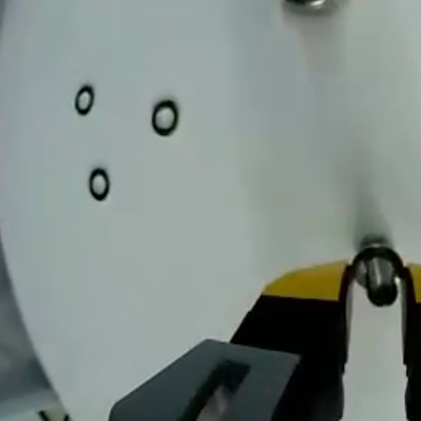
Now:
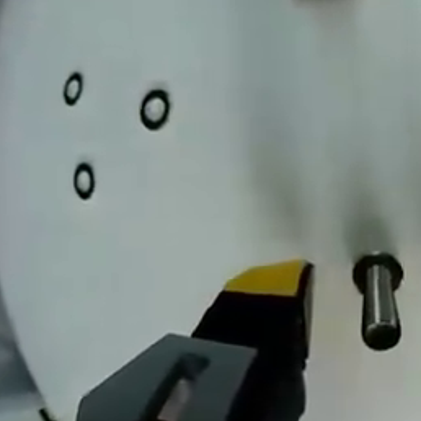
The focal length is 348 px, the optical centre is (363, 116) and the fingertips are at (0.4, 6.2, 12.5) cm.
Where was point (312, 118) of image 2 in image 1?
[307, 127]
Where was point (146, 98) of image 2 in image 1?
[156, 108]
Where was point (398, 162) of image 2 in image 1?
[385, 166]
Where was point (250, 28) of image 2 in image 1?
[248, 45]
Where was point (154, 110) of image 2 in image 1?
[164, 119]
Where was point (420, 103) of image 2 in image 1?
[402, 113]
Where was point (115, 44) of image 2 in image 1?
[122, 57]
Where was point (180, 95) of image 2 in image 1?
[187, 105]
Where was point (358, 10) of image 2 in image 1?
[345, 29]
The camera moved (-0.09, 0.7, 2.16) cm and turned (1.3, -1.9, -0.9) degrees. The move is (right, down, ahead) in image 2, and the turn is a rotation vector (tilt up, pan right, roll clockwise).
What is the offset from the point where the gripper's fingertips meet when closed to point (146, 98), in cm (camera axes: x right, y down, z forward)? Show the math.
In image 1: (156, 108)
Lens distortion: too large to triangulate
Depth by eye ≈ 14.3 cm
Right of the camera ≈ -10.4 cm
Down from the camera ≈ -0.9 cm
Offset = (right, down, depth) − fingertips = (-10.4, -0.9, 14.3) − (0.4, 6.2, 12.5) = (-10.8, -7.1, 1.8) cm
Would closing now pinch that exact spot? no
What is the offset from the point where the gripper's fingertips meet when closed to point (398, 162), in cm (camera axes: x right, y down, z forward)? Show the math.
In image 1: (385, 166)
Lens distortion: too large to triangulate
Depth by eye ≈ 13.5 cm
Right of the camera = (x − centre x) × depth ÷ focal length = (398 − 363) × 13.5 ÷ 348 = 1.4 cm
Down from the camera = (y − centre y) × depth ÷ focal length = (162 − 116) × 13.5 ÷ 348 = 1.8 cm
Offset = (right, down, depth) − fingertips = (1.4, 1.8, 13.5) − (0.4, 6.2, 12.5) = (1.0, -4.4, 1.0) cm
Would closing now pinch that exact spot? no
